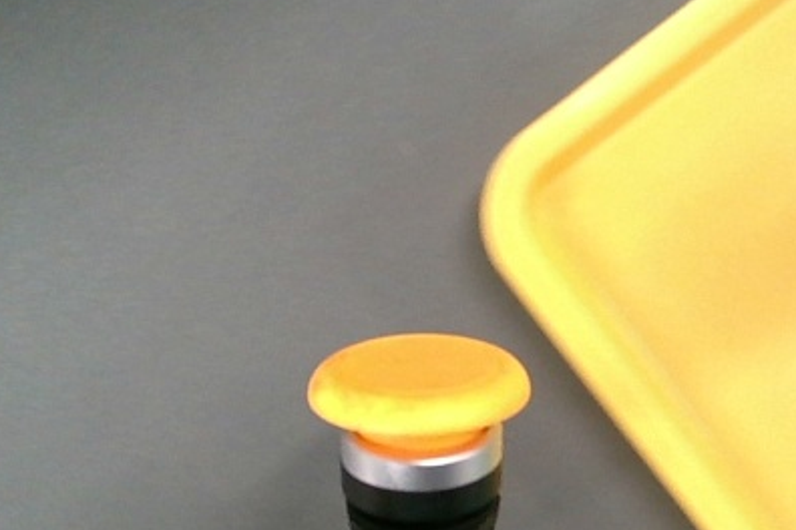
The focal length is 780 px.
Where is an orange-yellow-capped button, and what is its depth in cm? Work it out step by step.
Pixel: (421, 396)
Opposite edges: (308, 395), (527, 395)
Apparent span = 527 - 308 = 219 px
True span ≈ 3.8 cm
Depth = focal length · true span / apparent span = 780 · 3.8 / 219 = 13.5 cm
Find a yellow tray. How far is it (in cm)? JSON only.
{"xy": [756, 229], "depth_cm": 31.9}
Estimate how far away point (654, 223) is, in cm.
31.6
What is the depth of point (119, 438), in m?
0.33
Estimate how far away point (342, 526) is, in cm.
34.1
